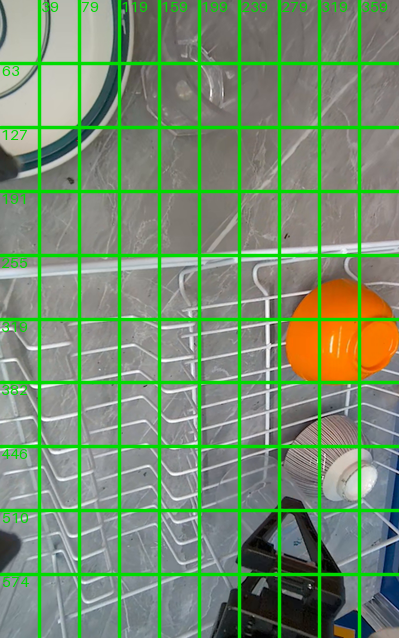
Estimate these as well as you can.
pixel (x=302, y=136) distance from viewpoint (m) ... 0.359
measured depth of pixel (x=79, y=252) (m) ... 0.302
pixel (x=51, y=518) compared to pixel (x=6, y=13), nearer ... pixel (x=6, y=13)
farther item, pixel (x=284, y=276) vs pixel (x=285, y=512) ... pixel (x=284, y=276)
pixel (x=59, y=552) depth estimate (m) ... 0.345
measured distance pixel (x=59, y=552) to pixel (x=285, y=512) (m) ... 0.229
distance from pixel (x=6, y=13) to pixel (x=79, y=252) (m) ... 0.144
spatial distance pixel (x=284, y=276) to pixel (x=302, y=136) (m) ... 0.129
